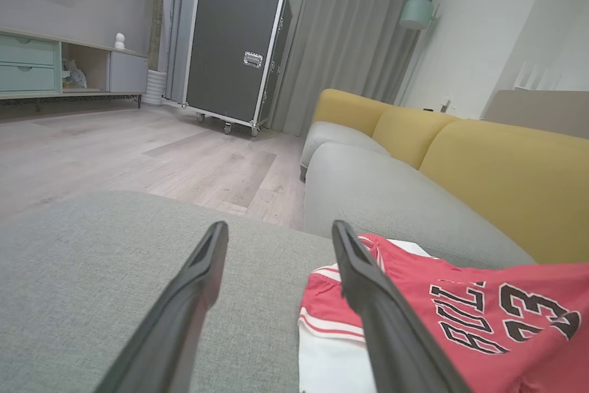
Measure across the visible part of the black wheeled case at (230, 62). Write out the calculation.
Actual size ≈ 71.9 cm
Edge pixels: (188, 56), (269, 68)
Apparent size = √((269 - 188)² + (68 - 56)²) = 82 px
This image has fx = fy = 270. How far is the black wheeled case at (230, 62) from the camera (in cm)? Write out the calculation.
Depth = focal length · actual size / apparent size = 270 · 71.9 / 82 = 236.7 cm
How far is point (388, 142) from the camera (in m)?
2.109
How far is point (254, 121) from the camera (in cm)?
247.1
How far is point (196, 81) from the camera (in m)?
2.374
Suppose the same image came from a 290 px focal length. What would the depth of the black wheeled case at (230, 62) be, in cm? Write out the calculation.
Depth = focal length · actual size / apparent size = 290 · 71.9 / 82 = 254.3 cm
